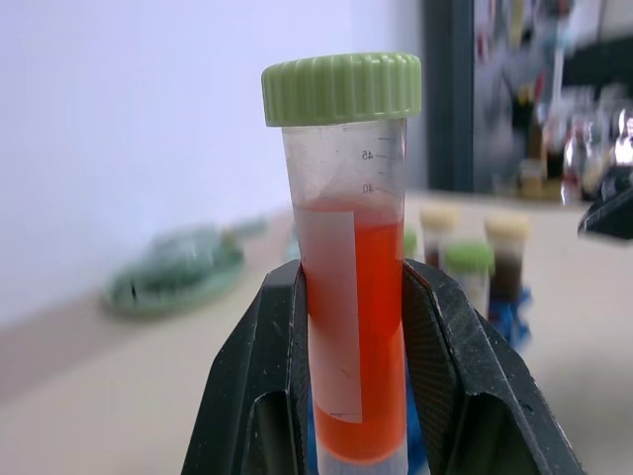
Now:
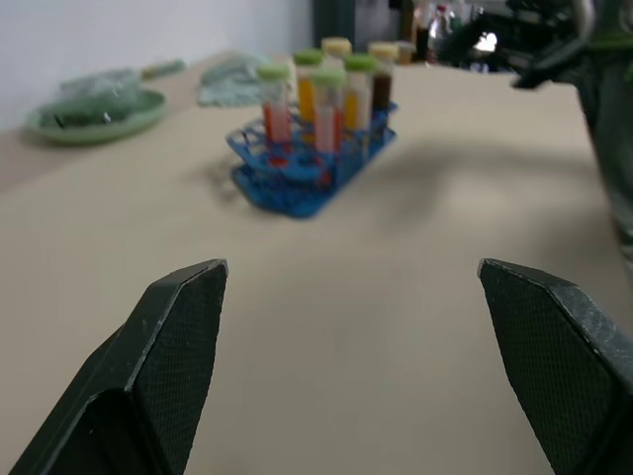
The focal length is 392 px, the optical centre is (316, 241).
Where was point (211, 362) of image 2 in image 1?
on the gripper
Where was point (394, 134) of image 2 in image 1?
[526, 331]
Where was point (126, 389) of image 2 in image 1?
on the gripper
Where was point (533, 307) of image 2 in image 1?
on the gripper
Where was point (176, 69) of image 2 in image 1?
[256, 231]
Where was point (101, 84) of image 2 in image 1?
[180, 247]
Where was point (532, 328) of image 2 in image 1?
on the gripper
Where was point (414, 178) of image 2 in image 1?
[570, 437]
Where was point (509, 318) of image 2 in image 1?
on the gripper
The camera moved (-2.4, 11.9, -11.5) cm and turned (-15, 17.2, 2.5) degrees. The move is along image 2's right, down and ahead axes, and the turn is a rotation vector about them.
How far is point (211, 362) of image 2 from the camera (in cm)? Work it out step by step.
Match in image 1: it moves with the camera, so can't triangulate
Depth ≈ 8.7 cm
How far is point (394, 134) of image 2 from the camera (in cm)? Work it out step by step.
Match in image 1: (526, 331)
Lens distortion: small
Corrected for the turn = (526, 331) rotated by (15, -17.2, -2.5) degrees = (390, 217)
Parallax in y = 217 - 134 = 83 px
Pixels from centre = 217 - 241 = -24 px
Depth = (focal length × move down - pixels from centre × move ahead) / parallax = (392 × 11.9 - (-24) × (-11.5)) / 83 = (4664.8 - 276) / 83 = 4388.8 / 83 = 52.9 cm
